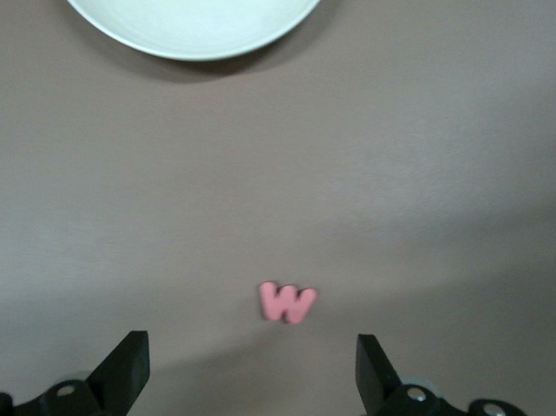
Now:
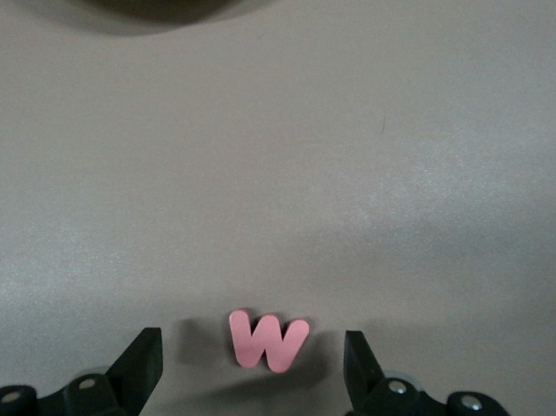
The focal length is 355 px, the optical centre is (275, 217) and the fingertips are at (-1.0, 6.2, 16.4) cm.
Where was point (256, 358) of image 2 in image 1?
[278, 314]
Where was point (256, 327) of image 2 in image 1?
[278, 293]
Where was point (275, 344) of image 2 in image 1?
[291, 305]
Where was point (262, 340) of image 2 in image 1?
[282, 303]
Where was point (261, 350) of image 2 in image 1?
[281, 309]
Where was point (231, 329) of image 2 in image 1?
[261, 294]
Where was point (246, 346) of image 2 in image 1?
[271, 306]
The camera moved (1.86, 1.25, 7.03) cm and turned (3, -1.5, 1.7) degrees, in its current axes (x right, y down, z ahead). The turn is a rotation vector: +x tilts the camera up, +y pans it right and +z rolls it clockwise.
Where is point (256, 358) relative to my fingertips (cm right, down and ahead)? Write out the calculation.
Match in image 1: (278, 314)
Lens distortion: small
Without the rotation = (278, 314) rotated by (-3, 1.5, -1.7) degrees = (291, 334)
Shift in x = 291 − 256 = 35 px
Pixels from centre = 291 − 275 = 16 px
Depth = (focal length × move right − pixels from centre × move ahead) / shift = (355 × 1.86 − 16 × 7.03) / 35 = (660.3 − 112.48) / 35 = 547.82 / 35 = 15.7 cm
Right of the camera = (x − centre x) × depth / focal length = (256 − 275) × 15.7 / 355 = -0.8 cm
Down from the camera = (y − centre y) × depth / focal length = (358 − 217) × 15.7 / 355 = 6.2 cm
From the fingertips = (right, down, depth) − fingertips = (-0.8, 6.2, 15.7) − (-1.0, 6.2, 16.4) = (0.2, 0.0, -0.7) cm
Between the fingers? yes
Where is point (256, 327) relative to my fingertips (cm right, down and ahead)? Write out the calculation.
Match in image 1: (278, 293)
Lens distortion: small
Without the rotation = (278, 293) rotated by (-3, 1.5, -1.7) degrees = (290, 312)
Shift in x = 290 − 256 = 34 px
Pixels from centre = 290 − 275 = 15 px
Depth = (focal length × move right − pixels from centre × move ahead) / shift = (355 × 1.86 − 15 × 7.03) / 34 = (660.3 − 105.45) / 34 = 554.85 / 34 = 16.3 cm
Right of the camera = (x − centre x) × depth / focal length = (256 − 275) × 16.3 / 355 = -0.9 cm
Down from the camera = (y − centre y) × depth / focal length = (327 − 217) × 16.3 / 355 = 5.1 cm
From the fingertips = (right, down, depth) − fingertips = (-0.9, 5.1, 16.3) − (-1.0, 6.2, 16.4) = (0.1, -1.1, -0.1) cm
Between the fingers? maybe
